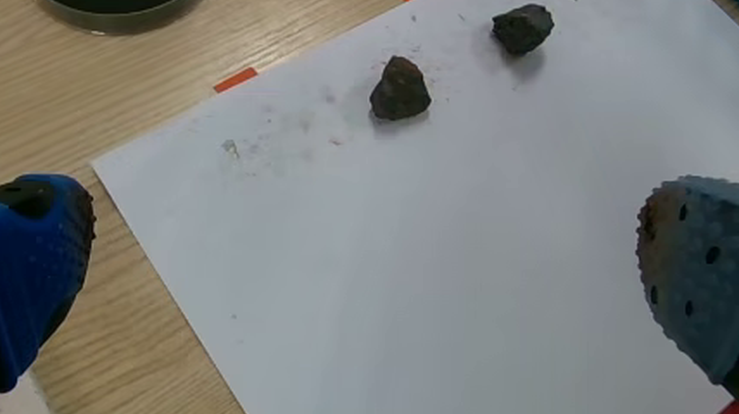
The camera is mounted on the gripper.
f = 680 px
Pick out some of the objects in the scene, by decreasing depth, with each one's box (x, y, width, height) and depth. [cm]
- black rock: [492, 3, 62, 54], 30.0 cm
- black rock: [370, 55, 62, 66], 27.9 cm

